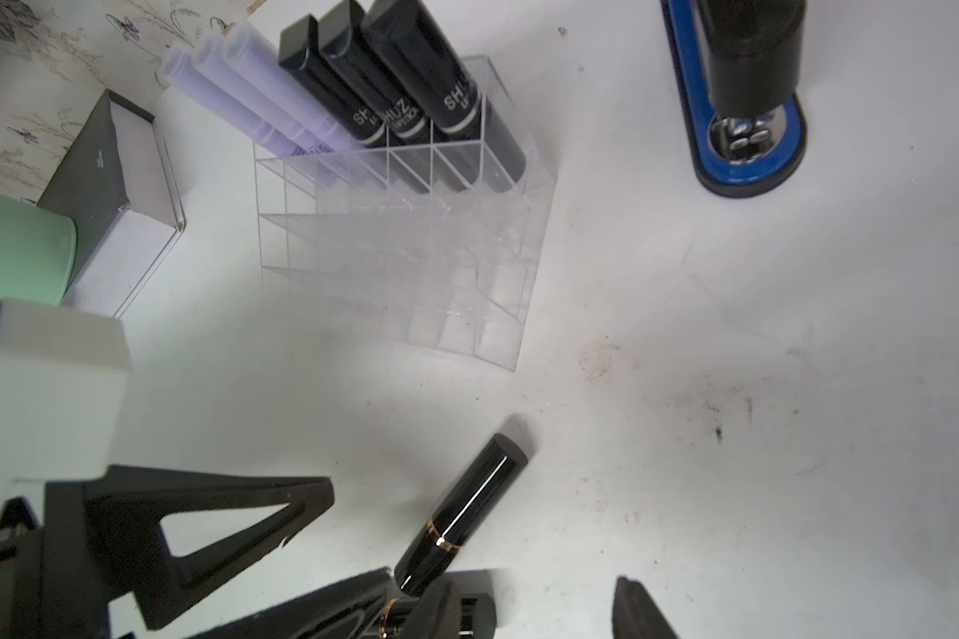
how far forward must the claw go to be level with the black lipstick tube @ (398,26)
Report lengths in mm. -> 91 mm.
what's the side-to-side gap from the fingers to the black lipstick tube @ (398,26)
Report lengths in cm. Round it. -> 4 cm left.
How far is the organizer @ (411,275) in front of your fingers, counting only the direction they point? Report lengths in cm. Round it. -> 17 cm.
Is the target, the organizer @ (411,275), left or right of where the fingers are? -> Left.
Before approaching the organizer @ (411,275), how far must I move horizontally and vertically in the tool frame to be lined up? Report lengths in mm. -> 70 mm left, then 25 mm up.
